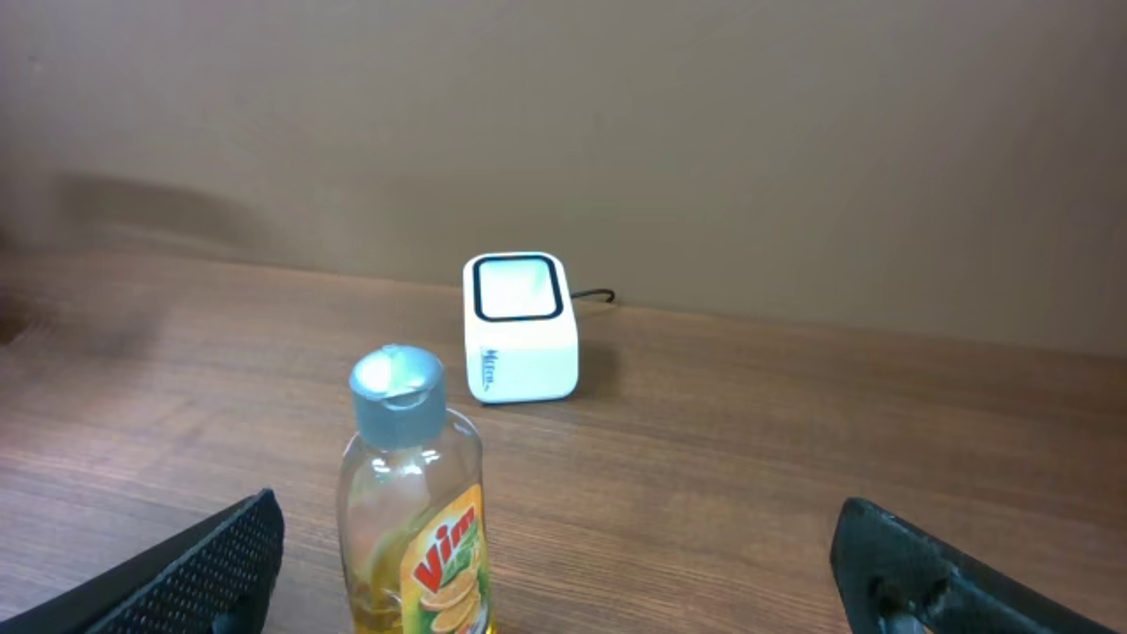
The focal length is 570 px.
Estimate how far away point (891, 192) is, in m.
0.530
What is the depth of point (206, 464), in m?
0.395
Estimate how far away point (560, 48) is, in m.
0.550
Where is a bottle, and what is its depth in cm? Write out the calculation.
Location: (409, 490)
Endpoints: (338, 495), (481, 487)
Size in the image = sqrt((481 - 338)^2 + (495 - 487)^2) = 143 px
Actual size ≈ 5.2 cm
Distance from the camera = focal length * actual size / size in the image = 570 * 5.2 / 143 = 20.7 cm
